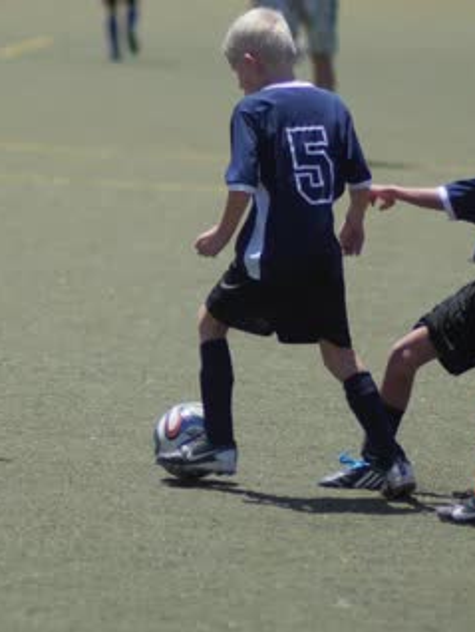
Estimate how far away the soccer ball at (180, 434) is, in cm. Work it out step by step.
Endpoints: (179, 402), (179, 478)
Real span ≈ 28.6 cm
Apparent span = 478 − 402 = 76 px
Focal length ≈ 4020 px
Depth = focal length × real span ÷ apparent span = 4020 × 28.6 ÷ 76 = 1512.8 cm
